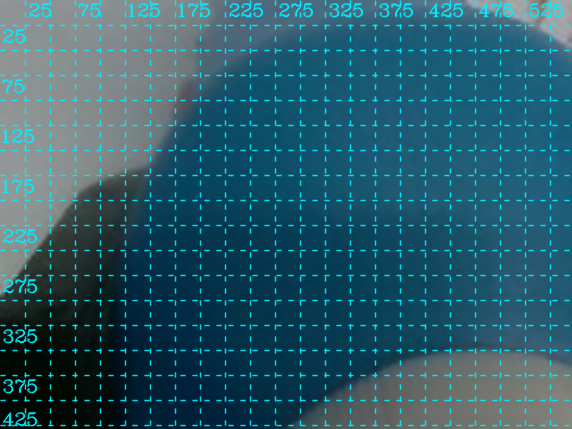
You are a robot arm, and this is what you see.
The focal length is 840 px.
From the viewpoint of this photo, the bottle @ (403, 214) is 7.0 cm away.
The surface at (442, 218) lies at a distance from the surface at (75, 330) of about 3.3 cm.
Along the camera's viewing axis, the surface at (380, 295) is 6.8 cm out.
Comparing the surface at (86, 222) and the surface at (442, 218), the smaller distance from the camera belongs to the surface at (442, 218).
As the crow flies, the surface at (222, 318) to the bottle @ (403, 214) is 1.8 cm.
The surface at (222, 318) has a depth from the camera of 7.3 cm.
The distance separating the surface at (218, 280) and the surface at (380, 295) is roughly 1.5 cm.
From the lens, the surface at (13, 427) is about 7.6 cm away.
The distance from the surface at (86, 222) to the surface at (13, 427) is 2.5 cm.
